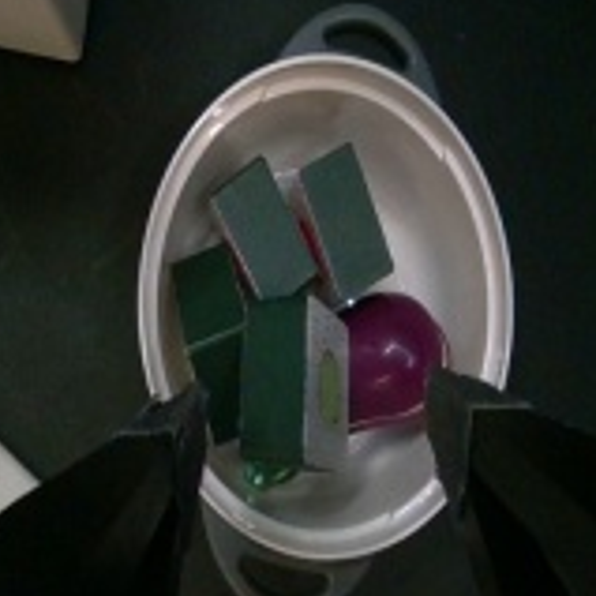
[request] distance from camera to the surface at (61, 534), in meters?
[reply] Approximately 0.08 meters.
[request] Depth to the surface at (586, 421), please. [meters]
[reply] About 0.31 meters.
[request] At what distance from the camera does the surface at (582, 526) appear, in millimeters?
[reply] Estimated at 81 millimeters.
